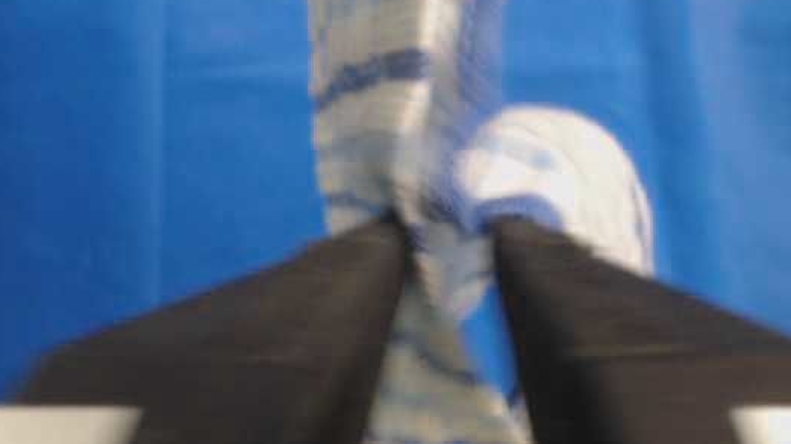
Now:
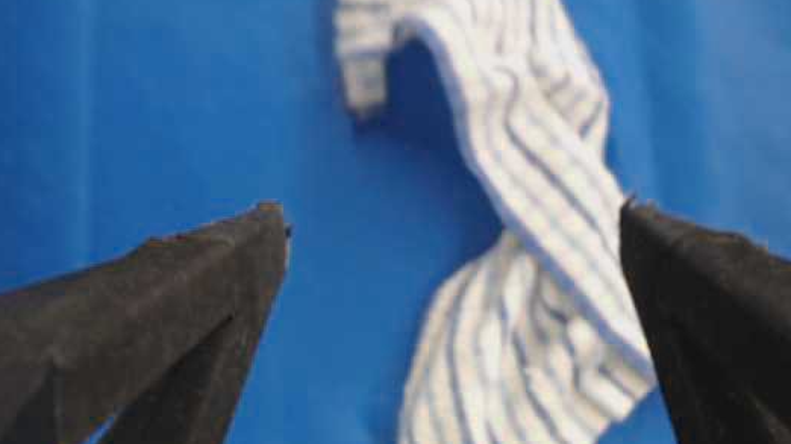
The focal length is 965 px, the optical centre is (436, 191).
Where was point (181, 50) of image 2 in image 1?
[240, 157]
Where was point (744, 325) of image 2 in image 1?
on the gripper
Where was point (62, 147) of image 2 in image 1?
[133, 245]
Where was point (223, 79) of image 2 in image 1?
[277, 183]
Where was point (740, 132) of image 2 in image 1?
[750, 232]
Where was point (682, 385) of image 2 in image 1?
on the gripper
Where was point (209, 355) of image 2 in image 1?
on the gripper
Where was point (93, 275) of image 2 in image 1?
on the gripper
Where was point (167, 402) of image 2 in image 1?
on the gripper
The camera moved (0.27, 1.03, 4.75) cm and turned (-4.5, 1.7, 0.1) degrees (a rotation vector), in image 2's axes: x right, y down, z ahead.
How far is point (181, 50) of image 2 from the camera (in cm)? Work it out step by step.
Same point in image 1: (240, 157)
Lens distortion: small
Corrected for the turn = (240, 157) rotated by (4.5, -1.7, -0.1) degrees = (209, 81)
Parallax in y = 81 − 50 = 31 px
Pixels from centre = 81 − 191 = -110 px
Depth = (focal length × move down − pixels from centre × move ahead) ÷ parallax = (965 × 1.03 − (-110) × 4.75) ÷ 31 = (993.95 − (-522.5)) ÷ 31 = 1516.45 ÷ 31 = 48.9 cm
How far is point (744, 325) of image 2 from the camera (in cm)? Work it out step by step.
Same point in image 1: it moves with the camera, so can't triangulate
Estimated depth ≈ 10.7 cm
